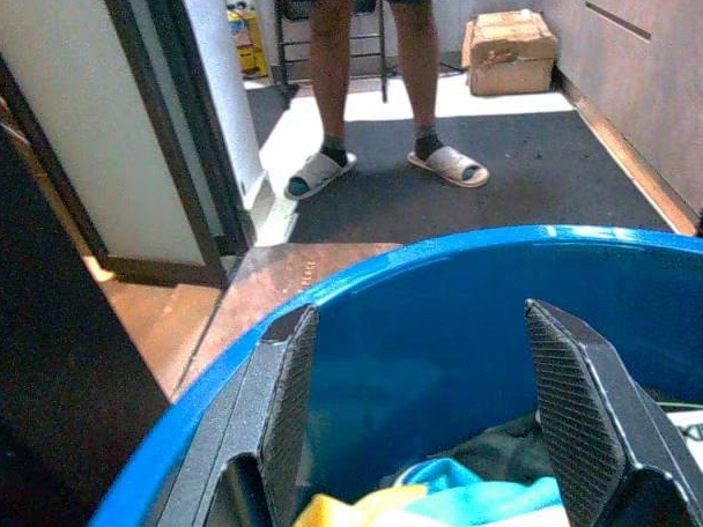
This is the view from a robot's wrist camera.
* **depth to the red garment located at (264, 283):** Not in the image
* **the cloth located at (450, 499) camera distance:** 19.8cm
